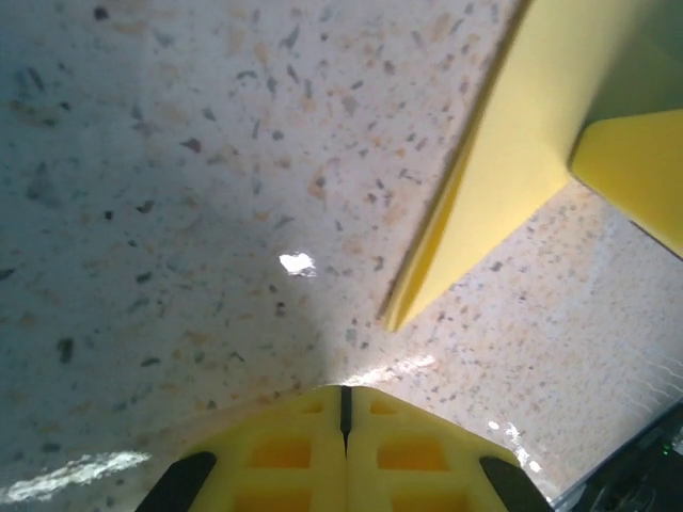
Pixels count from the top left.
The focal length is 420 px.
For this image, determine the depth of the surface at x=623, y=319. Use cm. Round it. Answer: That's 21 centimetres.
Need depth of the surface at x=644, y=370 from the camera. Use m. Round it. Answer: About 0.28 metres from the camera.
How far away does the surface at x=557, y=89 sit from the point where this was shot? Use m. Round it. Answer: It's roughly 0.10 metres from the lens.
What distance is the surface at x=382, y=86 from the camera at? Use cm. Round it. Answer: 7 centimetres, roughly.
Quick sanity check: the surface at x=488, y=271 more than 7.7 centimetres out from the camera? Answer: Yes
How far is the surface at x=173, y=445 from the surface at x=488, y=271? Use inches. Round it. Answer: The distance is about 4 inches.
